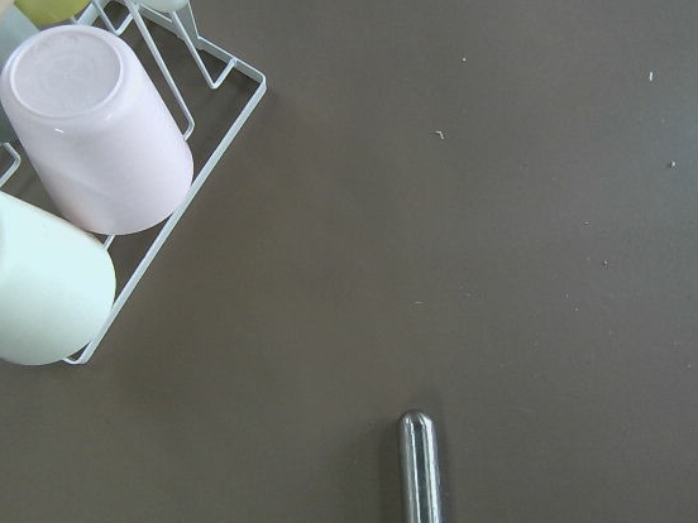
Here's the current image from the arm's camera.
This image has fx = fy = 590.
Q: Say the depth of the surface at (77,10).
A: The camera is 318 millimeters from the surface at (77,10).
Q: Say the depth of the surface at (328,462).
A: The camera is 375 millimeters from the surface at (328,462).
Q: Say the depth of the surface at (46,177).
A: The camera is 261 millimeters from the surface at (46,177).
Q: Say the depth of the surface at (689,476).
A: The camera is 401 millimeters from the surface at (689,476).
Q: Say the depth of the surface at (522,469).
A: The camera is 388 millimeters from the surface at (522,469).
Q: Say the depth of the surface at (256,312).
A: The camera is 386 millimeters from the surface at (256,312).
